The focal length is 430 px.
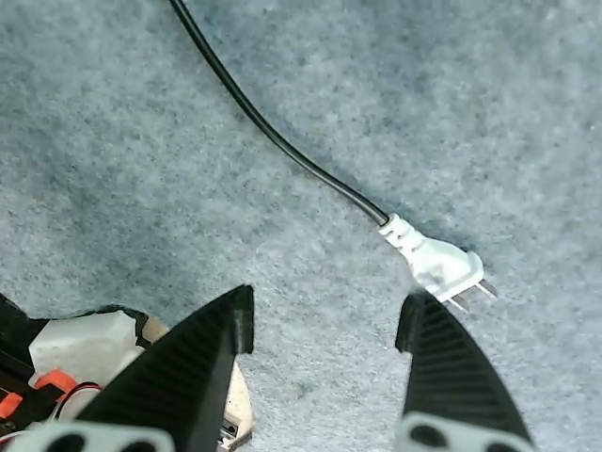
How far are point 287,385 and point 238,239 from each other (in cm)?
10.0

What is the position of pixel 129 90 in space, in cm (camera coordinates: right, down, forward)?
(-5.7, -4.5, 14.8)

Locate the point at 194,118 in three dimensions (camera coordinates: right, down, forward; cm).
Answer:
(-3.5, -3.7, 15.1)

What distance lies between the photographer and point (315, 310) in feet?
0.65

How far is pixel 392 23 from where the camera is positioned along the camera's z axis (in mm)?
125

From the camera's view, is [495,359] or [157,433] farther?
[495,359]

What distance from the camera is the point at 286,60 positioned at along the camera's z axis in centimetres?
13.5

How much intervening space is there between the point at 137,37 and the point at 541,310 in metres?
0.19

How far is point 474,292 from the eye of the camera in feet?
0.59

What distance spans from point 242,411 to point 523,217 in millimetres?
189

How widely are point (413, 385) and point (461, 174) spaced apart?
87 mm

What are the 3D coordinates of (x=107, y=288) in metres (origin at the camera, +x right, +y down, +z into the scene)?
(-0.090, 0.032, 0.206)

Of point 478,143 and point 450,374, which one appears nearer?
point 450,374

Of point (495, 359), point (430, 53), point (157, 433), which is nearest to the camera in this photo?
point (157, 433)

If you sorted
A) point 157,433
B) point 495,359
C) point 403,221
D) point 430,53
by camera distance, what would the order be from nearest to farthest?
point 157,433
point 430,53
point 403,221
point 495,359

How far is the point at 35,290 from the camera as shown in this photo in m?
0.21

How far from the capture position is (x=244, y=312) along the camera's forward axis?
117mm

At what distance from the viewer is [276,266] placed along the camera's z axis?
0.19 metres

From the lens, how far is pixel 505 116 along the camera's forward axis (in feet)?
0.45

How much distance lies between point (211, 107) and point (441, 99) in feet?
0.25

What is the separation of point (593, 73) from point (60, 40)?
0.17 metres

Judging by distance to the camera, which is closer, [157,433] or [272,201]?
[157,433]

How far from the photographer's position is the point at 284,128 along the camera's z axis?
0.15 meters
